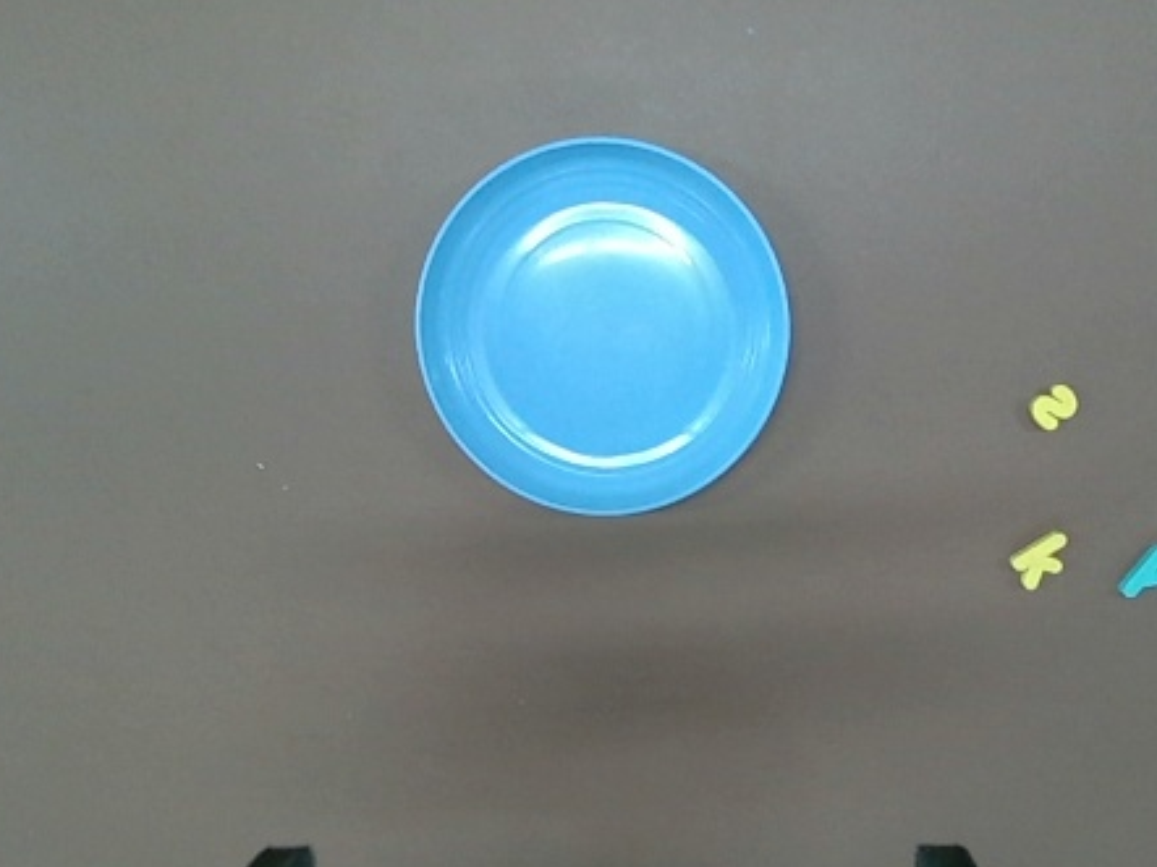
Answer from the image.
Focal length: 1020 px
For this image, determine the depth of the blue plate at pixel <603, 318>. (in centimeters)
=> 55.3 cm
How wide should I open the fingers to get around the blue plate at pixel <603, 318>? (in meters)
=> 0.197 m
